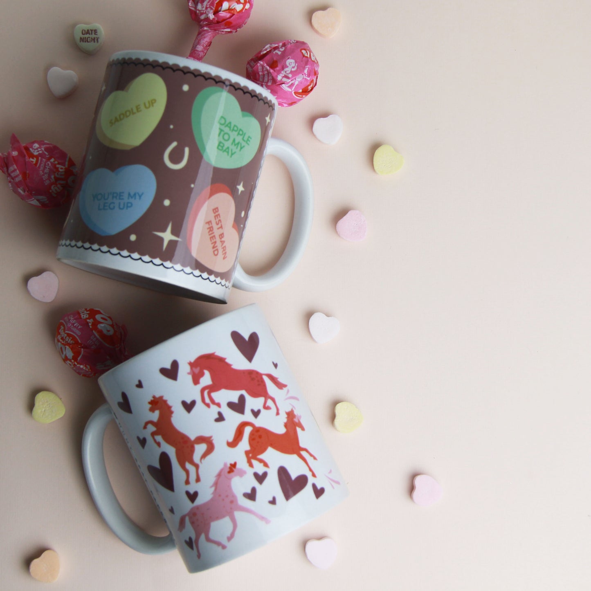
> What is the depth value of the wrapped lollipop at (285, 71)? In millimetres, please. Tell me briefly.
Somewhere near 364 mm.
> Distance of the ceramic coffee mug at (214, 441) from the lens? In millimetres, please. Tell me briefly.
Roughly 316 mm.
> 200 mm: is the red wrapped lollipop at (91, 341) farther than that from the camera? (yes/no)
yes
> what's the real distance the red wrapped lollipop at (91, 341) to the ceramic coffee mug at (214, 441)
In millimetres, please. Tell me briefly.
Somewhere around 87 mm.
